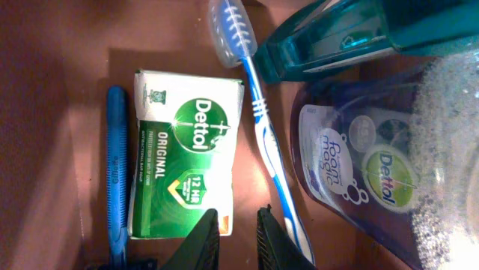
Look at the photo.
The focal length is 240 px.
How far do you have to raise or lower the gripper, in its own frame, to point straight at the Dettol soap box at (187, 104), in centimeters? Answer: 3.3 cm up
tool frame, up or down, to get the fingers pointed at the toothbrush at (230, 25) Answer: Up
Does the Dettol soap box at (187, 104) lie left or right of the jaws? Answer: Left
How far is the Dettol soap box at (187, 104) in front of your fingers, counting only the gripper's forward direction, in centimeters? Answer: 4.5 cm
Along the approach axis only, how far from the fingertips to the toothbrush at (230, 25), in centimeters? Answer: 7.2 cm
